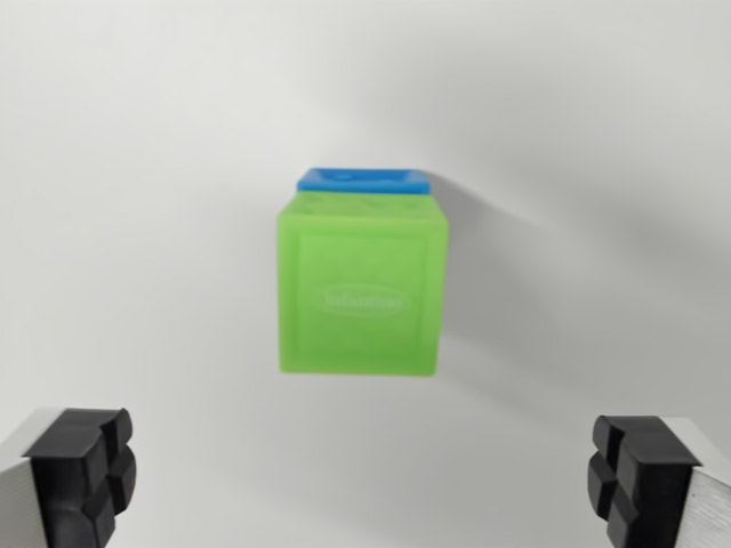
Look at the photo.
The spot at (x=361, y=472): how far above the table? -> 0.0 cm
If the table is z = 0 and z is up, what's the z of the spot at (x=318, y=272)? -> 10.7 cm
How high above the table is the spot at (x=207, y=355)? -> 0.0 cm
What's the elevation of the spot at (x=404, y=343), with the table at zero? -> 10.7 cm
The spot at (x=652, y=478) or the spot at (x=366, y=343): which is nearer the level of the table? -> the spot at (x=366, y=343)
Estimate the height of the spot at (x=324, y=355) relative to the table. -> 10.7 cm
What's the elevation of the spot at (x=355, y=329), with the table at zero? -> 10.7 cm
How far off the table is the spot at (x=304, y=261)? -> 10.7 cm
